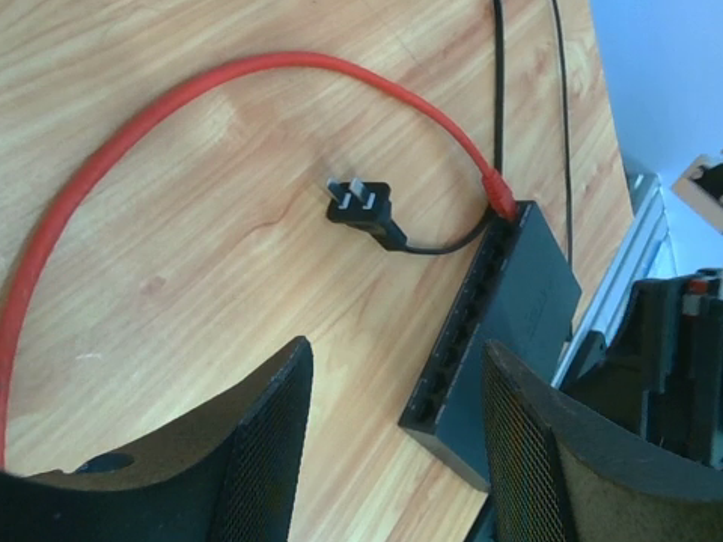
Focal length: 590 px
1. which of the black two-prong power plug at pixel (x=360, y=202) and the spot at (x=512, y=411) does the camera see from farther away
the black two-prong power plug at pixel (x=360, y=202)
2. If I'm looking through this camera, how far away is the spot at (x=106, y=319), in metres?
0.200 metres
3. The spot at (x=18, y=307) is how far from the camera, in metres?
0.178 metres
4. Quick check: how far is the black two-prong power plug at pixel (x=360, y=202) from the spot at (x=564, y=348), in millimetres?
270 millimetres
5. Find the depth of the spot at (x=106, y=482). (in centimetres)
6.4 centimetres
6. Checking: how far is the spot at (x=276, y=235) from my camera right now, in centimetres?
24.9 centimetres
